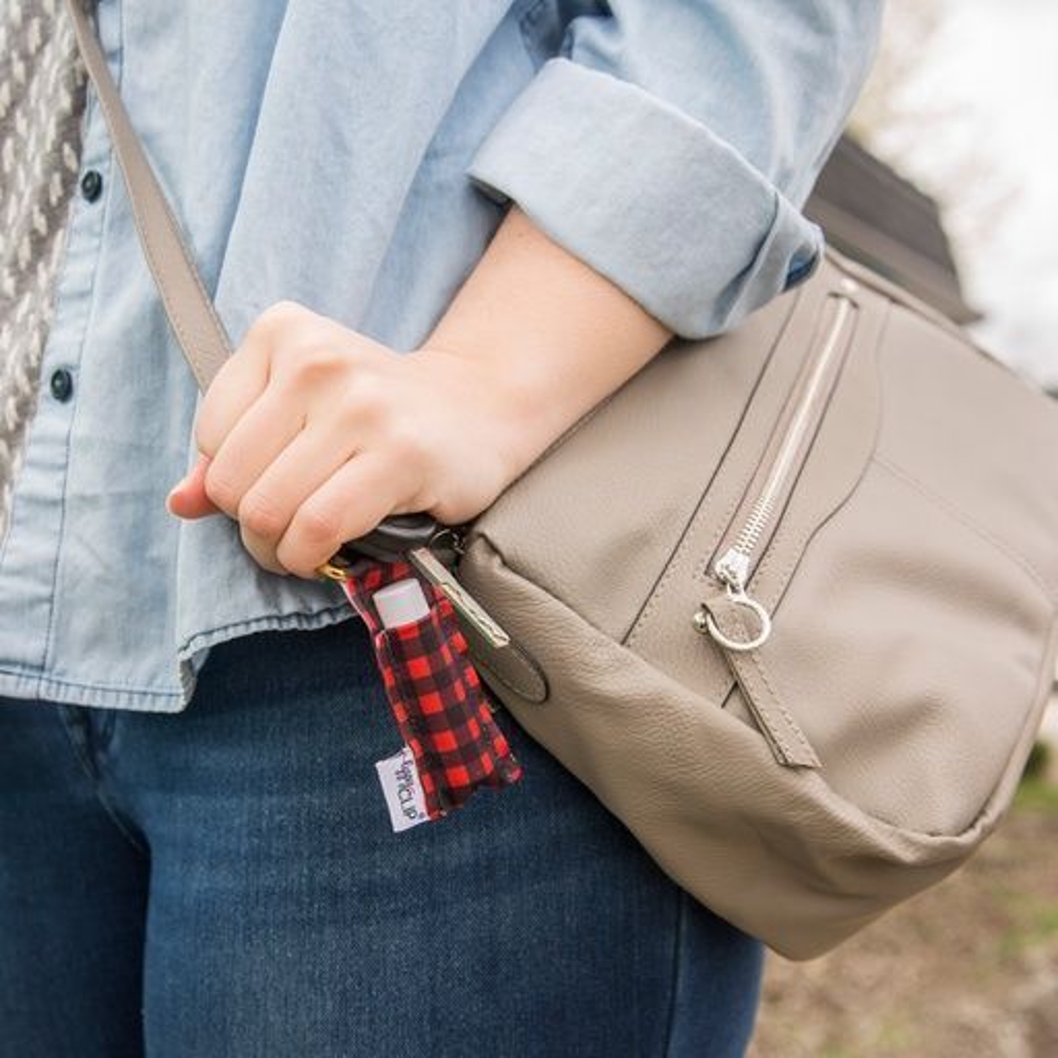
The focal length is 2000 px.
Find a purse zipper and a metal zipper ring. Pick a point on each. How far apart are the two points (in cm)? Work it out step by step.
Purse zipper: pixel (775, 484), depth ≈ 77.6 cm
Metal zipper ring: pixel (734, 641), depth ≈ 73.2 cm
Gap in the image plane ≈ 6.2 cm
Depth gap = 77.6 - 73.2 = 4.4 cm
Total distance = √(gap in the image plane² + depth gap²) = √(6.2² + 4.4²) = 7.6 cm
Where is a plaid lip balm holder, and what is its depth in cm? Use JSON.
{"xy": [428, 695], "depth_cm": 70.3}
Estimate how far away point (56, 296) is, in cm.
76.7
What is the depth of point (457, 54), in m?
0.73
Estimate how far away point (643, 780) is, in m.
0.73
